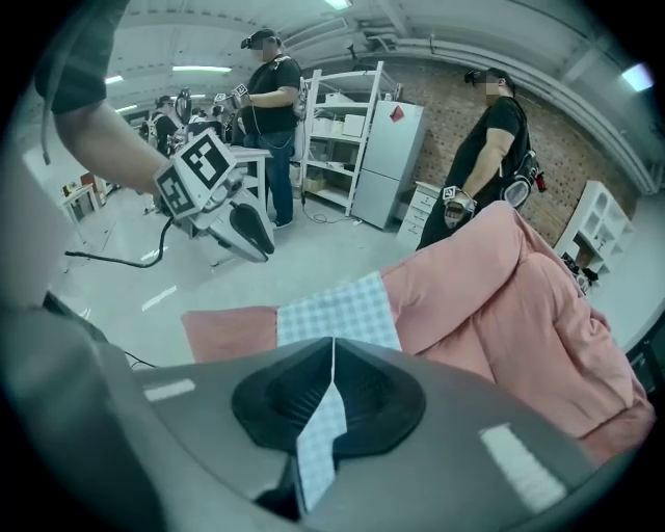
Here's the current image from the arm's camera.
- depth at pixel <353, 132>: 1.6 m
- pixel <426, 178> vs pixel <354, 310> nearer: pixel <354, 310>
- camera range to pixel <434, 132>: 1.5 m
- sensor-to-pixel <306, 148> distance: 2.0 m
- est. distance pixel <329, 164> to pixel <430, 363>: 2.3 m
